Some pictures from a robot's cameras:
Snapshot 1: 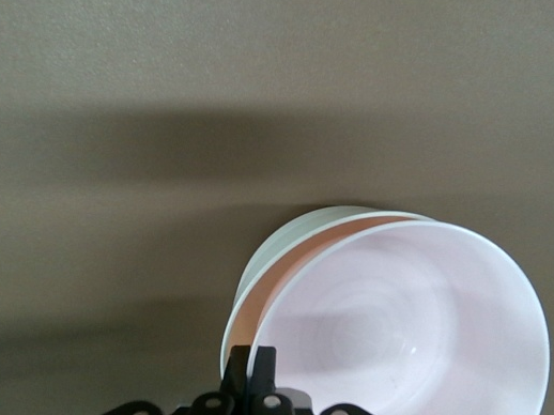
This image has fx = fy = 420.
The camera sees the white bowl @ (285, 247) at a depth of 17cm.
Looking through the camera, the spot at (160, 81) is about 17cm away.
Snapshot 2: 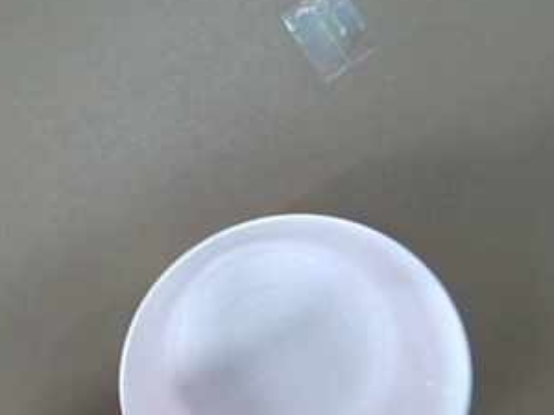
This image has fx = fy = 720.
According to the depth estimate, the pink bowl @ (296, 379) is 29cm from the camera.
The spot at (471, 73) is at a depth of 29cm.
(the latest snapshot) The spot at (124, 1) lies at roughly 27cm from the camera.
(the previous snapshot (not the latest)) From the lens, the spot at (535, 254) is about 23cm away.
